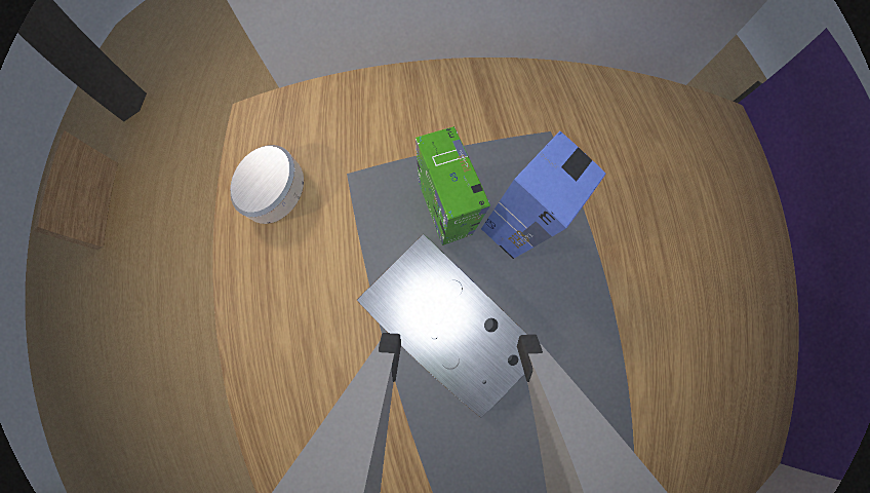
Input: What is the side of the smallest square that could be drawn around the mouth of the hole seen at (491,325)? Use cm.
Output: 1.3
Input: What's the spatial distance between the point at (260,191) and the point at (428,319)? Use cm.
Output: 21.4
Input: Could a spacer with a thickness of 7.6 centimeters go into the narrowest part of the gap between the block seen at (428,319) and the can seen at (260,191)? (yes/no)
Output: yes
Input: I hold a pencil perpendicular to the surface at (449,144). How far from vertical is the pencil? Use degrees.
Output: 0
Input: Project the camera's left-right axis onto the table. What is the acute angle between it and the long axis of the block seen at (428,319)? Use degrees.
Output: 44
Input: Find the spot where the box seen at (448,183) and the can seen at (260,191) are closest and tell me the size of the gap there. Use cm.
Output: 12.8
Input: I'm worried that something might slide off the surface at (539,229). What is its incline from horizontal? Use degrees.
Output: 90
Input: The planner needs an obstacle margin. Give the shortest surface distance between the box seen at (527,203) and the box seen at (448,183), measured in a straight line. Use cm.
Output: 1.1
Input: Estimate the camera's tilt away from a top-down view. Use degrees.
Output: 11
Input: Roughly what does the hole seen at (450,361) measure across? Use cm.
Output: 1.6
